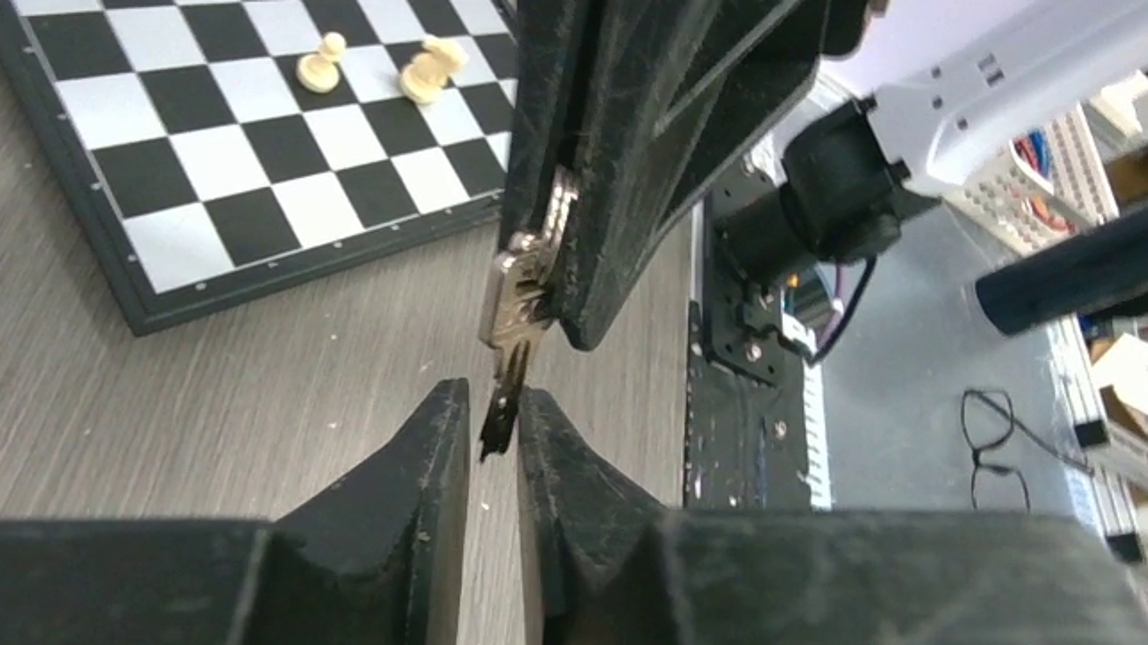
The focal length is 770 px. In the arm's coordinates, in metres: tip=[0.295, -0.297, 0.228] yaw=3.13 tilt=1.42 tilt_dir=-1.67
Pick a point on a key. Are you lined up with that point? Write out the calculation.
Key: at (516, 323)
Spot straight below the gripper: (486, 397)
Error right in the image ≈ -0.007 m (measured in the arm's xy plane; from this camera angle, the point appears right of the landing spot)
Error up in the image ≈ 0.003 m
Image right, in the arm's axes = (cos(yaw), sin(yaw)) = (cos(3.13), sin(3.13)) = (-1.000, 0.012)
Image up, in the arm's axes = (-sin(yaw), cos(yaw)) = (-0.012, -1.000)
Move = error right × image right + error up × image up = -0.007 × (-1.000, 0.012) + 0.003 × (-0.012, -1.000) = (0.007, -0.003) m
New position = tip + move = (0.295, -0.297) + (0.007, -0.003) = (0.302, -0.300) m
Distance to move = √(0.007² + (-0.003)²) = 0.008 m
Lined up (within 0.02 m)? 0.008 < 0.02, so yes
